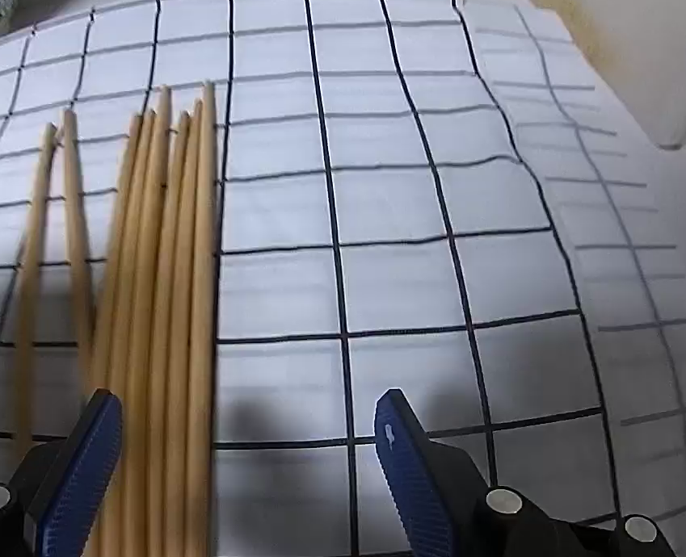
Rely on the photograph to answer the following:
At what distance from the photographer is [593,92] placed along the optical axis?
0.266 meters

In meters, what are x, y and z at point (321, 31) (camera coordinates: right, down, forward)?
(-0.008, -0.146, 0.270)

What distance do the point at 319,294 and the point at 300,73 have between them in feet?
0.457

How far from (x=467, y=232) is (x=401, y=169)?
0.137ft

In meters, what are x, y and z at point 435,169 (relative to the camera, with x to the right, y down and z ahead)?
(0.042, -0.048, 0.218)

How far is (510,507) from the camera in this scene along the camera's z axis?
76mm

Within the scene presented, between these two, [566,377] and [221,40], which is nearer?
[566,377]

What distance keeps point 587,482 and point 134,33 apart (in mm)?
330

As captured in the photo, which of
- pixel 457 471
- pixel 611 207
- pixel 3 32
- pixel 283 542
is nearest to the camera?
pixel 457 471

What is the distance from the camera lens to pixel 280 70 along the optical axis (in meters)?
0.259

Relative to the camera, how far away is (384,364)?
173 millimetres

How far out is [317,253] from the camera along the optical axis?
196 mm

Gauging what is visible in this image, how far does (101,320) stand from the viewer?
0.172 meters

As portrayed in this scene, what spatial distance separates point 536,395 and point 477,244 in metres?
0.065

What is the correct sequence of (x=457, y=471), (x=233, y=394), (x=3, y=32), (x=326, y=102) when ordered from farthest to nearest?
(x=3, y=32) > (x=326, y=102) > (x=233, y=394) > (x=457, y=471)

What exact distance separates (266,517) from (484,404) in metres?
0.082

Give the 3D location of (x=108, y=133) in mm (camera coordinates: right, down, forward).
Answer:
(-120, -77, 231)

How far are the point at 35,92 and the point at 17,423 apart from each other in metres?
0.212

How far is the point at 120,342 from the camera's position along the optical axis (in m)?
0.167

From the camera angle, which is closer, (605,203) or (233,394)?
(233,394)

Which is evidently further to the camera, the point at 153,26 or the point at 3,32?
the point at 3,32

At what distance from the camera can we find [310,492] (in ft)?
0.486

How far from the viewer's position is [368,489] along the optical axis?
14.9 centimetres
